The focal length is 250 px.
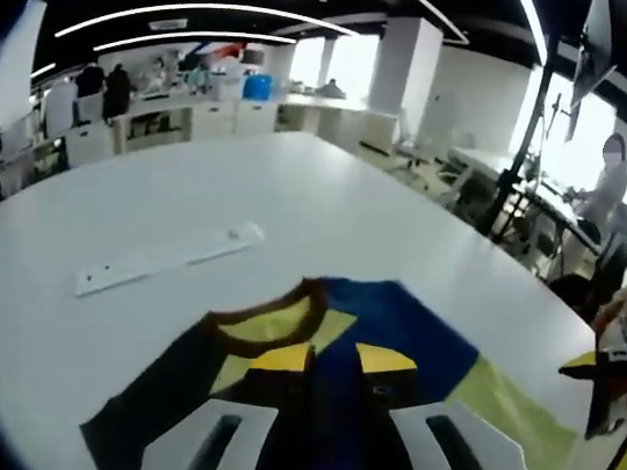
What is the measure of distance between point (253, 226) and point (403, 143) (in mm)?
3155

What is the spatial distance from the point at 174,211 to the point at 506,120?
4.57m

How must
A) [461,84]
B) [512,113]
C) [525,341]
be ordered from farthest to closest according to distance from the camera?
[461,84], [512,113], [525,341]

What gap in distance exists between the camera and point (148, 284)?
9.75 inches

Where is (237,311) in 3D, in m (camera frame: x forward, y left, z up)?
(0.241, 0.081, -0.079)

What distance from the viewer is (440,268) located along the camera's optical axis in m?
0.35

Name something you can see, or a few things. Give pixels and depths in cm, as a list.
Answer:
- flat white strip (170,259): 29.0 cm

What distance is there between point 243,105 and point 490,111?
3.86 m

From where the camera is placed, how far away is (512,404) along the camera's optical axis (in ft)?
0.51

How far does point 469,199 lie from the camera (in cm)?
203.0

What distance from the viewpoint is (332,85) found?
4077 mm

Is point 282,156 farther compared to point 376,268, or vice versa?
point 282,156

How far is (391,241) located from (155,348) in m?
0.37

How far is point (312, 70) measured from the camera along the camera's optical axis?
16.138ft

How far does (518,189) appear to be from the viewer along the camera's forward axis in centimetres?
46.4

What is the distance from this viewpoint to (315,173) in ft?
1.94

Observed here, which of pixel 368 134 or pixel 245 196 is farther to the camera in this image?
pixel 368 134

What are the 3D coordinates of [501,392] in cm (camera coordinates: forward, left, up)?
(17.2, -20.7, -17.7)
